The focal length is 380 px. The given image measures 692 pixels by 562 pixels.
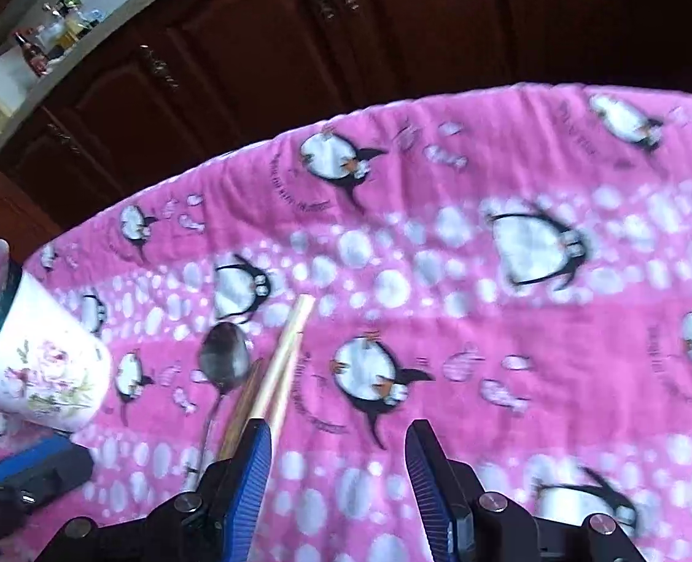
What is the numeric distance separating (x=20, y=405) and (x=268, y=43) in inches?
31.29

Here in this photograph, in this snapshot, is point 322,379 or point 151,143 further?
point 151,143

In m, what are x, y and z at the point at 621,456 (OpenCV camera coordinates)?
(0.120, 0.069, 0.117)

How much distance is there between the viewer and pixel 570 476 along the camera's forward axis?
0.123 meters

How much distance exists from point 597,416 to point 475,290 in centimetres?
8.9

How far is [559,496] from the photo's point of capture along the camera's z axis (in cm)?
11.9

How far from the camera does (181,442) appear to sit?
0.201 meters

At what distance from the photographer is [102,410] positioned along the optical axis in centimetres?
24.4

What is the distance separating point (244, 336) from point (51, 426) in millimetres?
200

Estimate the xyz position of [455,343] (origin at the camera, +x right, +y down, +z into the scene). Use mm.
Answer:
(55, 30, 181)

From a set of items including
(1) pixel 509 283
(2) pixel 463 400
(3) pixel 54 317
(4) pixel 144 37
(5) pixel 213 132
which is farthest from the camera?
(5) pixel 213 132

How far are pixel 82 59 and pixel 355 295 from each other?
38.14 inches

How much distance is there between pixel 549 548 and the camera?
5.6 cm

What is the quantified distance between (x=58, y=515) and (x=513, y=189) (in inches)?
15.96

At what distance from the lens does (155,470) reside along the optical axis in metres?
0.195

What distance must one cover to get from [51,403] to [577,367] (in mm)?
341

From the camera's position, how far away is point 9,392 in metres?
0.180

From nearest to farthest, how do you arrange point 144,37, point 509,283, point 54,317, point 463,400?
point 463,400
point 509,283
point 54,317
point 144,37

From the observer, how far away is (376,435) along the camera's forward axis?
167mm

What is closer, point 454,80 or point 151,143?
point 454,80

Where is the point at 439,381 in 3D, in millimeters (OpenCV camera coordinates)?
(45, 47, 172)

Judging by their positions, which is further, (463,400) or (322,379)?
(322,379)

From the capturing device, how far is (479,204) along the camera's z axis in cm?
20.3
